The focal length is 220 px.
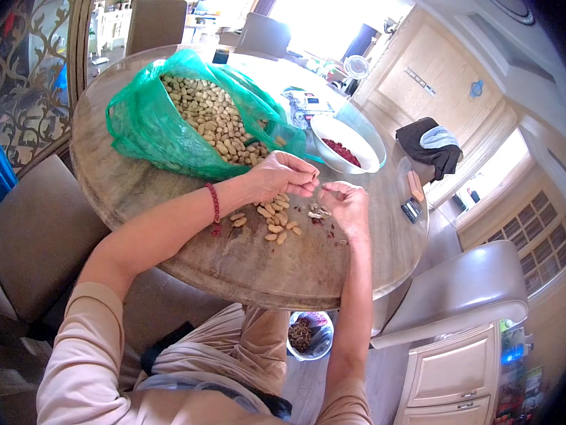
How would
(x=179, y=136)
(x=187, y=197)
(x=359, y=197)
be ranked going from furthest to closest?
(x=359, y=197)
(x=179, y=136)
(x=187, y=197)

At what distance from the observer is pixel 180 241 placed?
0.856 feet

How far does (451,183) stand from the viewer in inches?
93.64

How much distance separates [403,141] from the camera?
4.261 ft

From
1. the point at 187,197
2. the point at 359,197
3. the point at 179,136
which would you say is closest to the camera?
the point at 187,197

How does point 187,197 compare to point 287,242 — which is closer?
point 187,197

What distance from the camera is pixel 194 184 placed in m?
0.362

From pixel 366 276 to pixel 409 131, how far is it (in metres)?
1.388

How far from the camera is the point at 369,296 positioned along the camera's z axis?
0.330 metres

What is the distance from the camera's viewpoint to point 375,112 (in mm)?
2232

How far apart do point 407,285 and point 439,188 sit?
2181mm

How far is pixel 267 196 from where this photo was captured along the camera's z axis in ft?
1.107

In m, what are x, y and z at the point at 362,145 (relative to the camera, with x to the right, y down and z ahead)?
(0.219, -0.184, 0.552)

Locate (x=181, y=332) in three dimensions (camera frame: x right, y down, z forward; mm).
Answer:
(-265, 319, 470)

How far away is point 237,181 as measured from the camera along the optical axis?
0.973ft

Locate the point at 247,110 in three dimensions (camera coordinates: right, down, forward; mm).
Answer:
(-65, -194, 378)

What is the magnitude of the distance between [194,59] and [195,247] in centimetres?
39.2

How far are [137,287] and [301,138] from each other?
54.2cm

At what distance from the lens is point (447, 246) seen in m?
2.205

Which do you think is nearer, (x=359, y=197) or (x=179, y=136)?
(x=179, y=136)

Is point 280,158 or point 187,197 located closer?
point 187,197

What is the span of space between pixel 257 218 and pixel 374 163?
34.9 cm

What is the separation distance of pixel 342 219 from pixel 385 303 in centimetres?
65.5
